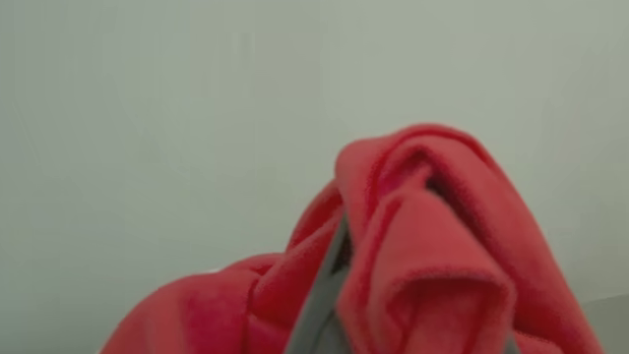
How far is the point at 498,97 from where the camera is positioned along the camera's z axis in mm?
566

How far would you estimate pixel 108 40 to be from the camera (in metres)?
0.462

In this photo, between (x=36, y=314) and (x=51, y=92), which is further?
(x=36, y=314)

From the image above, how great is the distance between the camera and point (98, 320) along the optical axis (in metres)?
0.595

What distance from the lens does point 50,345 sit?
599 millimetres

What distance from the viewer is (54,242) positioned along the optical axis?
0.544 m

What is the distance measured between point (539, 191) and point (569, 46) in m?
0.198

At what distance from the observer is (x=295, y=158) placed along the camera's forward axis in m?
0.551

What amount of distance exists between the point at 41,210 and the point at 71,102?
0.117 metres

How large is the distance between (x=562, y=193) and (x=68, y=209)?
0.591 meters

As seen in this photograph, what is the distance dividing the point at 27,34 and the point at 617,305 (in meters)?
0.664

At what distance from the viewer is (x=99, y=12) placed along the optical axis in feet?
1.475

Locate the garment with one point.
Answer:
(437, 280)

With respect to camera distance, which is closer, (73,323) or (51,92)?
(51,92)

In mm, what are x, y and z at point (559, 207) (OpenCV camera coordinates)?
(338, 44, 667)

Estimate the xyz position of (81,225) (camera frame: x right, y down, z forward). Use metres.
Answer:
(-0.231, 0.047, 0.541)

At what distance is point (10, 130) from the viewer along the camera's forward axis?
486 mm
